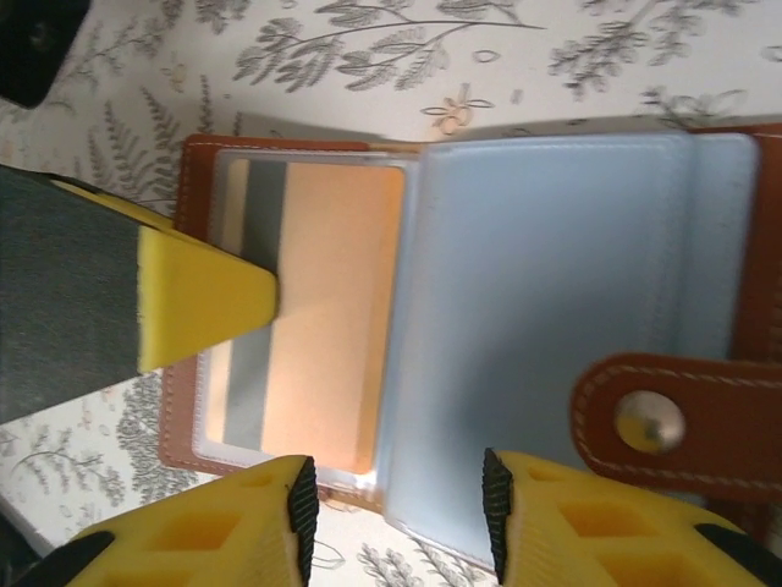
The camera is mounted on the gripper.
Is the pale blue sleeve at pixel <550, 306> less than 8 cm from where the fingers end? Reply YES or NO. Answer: YES
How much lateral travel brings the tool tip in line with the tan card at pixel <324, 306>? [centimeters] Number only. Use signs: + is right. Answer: -2.1
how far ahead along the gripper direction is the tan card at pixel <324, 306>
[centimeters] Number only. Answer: 5.2
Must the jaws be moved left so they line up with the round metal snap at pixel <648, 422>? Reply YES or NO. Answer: NO
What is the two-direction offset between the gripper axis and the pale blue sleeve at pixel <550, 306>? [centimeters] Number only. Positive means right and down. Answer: (3.3, -2.5)
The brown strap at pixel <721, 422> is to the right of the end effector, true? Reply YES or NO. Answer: YES
